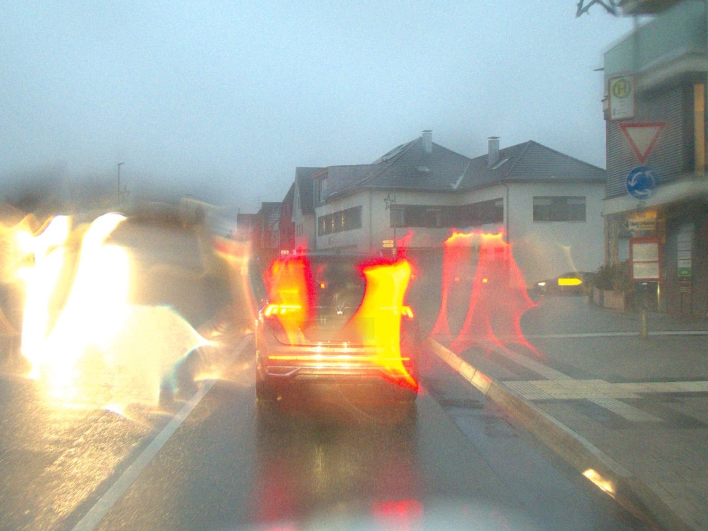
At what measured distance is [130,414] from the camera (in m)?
7.56

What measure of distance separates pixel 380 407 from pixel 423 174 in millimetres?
55819

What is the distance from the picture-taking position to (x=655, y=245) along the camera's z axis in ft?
76.9

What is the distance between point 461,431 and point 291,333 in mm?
1908

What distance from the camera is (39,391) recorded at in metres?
8.58

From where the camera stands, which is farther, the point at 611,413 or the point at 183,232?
the point at 183,232

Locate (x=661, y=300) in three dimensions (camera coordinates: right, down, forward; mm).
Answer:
(9026, 967, 22843)

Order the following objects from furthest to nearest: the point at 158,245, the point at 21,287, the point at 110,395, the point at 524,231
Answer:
1. the point at 524,231
2. the point at 21,287
3. the point at 158,245
4. the point at 110,395

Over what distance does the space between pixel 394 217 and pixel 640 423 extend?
53993 millimetres

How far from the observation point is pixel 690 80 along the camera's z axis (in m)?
20.2

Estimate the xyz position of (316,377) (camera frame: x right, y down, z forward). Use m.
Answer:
(-0.37, 1.07, 7.64)

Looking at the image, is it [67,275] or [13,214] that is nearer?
[67,275]

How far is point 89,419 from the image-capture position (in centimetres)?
724

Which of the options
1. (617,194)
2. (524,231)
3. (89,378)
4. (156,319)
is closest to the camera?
(89,378)

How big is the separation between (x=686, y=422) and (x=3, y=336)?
473 inches

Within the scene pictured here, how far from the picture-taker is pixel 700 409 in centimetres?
715

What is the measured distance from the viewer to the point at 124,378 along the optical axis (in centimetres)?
980

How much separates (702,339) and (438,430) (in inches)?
304

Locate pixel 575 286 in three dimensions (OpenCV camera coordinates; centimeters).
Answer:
(1240, 112, 4345)

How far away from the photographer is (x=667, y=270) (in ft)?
74.3

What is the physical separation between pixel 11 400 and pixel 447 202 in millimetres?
55284

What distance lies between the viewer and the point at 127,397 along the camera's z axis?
8474 mm

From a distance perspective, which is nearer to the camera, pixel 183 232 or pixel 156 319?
pixel 183 232
